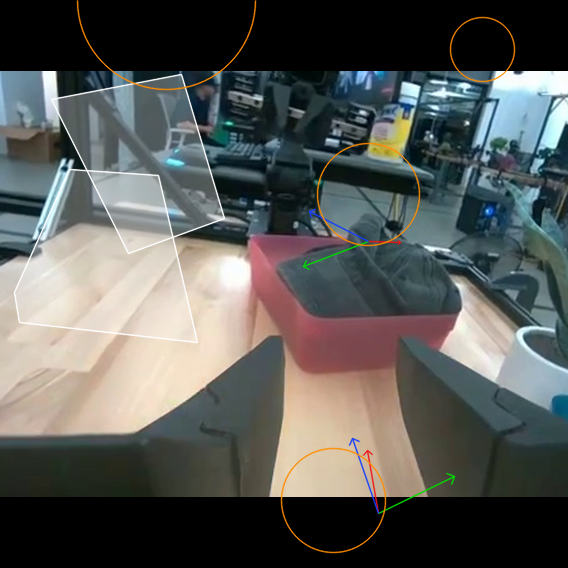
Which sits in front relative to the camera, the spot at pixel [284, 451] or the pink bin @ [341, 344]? spot at pixel [284, 451]
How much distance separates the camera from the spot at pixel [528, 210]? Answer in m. 0.316
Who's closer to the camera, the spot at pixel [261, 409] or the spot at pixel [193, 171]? spot at pixel [261, 409]
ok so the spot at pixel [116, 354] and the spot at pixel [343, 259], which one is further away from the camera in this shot spot at pixel [343, 259]
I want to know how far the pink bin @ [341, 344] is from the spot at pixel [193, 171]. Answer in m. 0.804
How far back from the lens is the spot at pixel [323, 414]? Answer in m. 0.357
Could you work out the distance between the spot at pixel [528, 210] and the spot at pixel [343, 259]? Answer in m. 0.202
